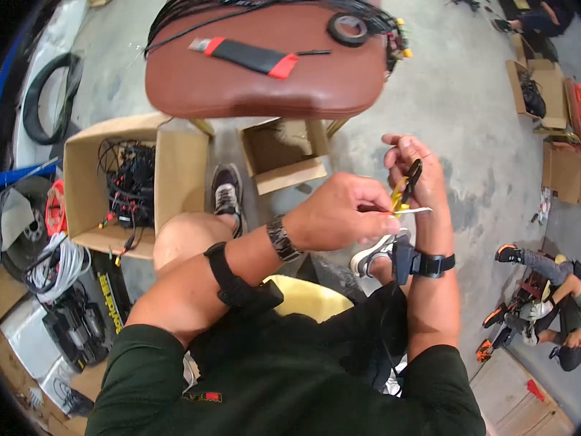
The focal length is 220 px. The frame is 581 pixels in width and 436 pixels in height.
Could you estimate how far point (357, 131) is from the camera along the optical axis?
28.51 inches

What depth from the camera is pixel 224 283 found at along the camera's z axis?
0.235 meters

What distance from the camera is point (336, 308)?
1.745 feet

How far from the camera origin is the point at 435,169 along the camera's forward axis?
0.263 m

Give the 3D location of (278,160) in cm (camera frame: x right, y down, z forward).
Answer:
(-3.9, -18.0, 68.1)

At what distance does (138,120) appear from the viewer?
18.90 inches

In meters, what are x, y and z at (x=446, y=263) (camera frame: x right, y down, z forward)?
(0.235, 0.069, 0.273)

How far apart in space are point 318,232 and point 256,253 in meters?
0.068

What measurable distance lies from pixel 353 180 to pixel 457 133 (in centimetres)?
88.4

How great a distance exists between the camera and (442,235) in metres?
0.273

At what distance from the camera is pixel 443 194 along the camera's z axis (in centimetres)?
26.6

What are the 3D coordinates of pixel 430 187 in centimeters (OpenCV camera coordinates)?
(19.0, -4.3, 26.0)

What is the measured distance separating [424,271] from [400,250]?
2.07 inches

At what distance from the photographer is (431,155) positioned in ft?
0.891

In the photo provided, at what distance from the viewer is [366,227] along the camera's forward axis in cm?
21.4
